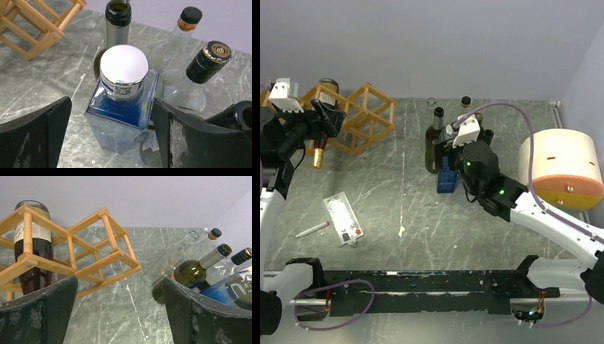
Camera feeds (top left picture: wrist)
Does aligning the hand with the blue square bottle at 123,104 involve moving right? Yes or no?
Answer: Yes.
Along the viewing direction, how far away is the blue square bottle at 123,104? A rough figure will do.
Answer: 5 inches.
